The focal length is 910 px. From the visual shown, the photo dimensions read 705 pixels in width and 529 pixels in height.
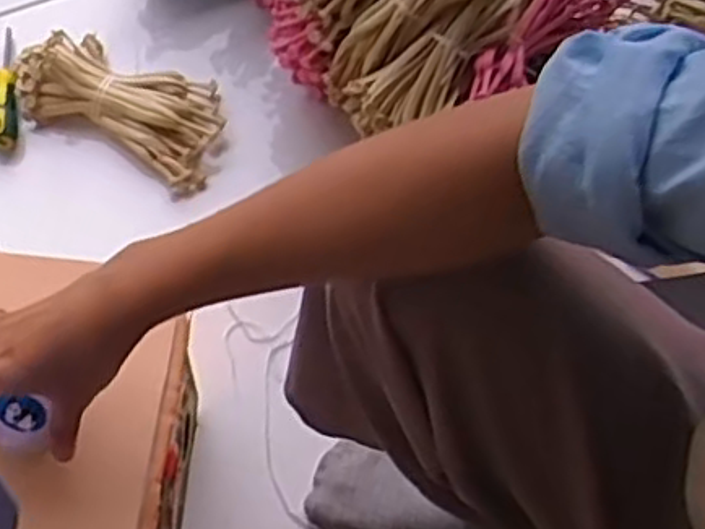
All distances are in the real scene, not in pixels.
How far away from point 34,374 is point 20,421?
6.9cm

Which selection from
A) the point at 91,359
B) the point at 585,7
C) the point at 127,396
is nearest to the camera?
the point at 91,359

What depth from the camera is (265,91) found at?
1.05 m

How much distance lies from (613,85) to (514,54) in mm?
480

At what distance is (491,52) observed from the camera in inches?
31.17

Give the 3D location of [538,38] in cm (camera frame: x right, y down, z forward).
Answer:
(17.0, -21.1, 84.8)

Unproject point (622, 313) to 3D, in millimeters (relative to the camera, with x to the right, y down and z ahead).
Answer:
(122, 21, 433)

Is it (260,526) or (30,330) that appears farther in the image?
(260,526)

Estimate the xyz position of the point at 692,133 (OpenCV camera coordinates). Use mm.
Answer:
(109, -43, 303)

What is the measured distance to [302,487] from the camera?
2.416ft

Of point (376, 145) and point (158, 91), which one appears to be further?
point (158, 91)

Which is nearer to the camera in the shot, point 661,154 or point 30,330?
point 661,154

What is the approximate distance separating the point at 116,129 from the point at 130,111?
0.02 m

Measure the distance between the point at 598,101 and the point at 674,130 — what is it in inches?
1.24

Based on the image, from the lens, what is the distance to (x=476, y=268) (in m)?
0.41

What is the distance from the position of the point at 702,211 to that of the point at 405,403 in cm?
19.1

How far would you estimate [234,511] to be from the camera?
72.7cm

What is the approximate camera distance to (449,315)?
16.61 inches

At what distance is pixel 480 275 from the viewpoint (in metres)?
0.41

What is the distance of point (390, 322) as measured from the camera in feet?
1.40

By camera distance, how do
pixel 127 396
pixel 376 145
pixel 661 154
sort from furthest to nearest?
pixel 127 396 > pixel 376 145 > pixel 661 154

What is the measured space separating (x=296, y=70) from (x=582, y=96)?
0.53m

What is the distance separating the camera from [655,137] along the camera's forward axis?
0.31m
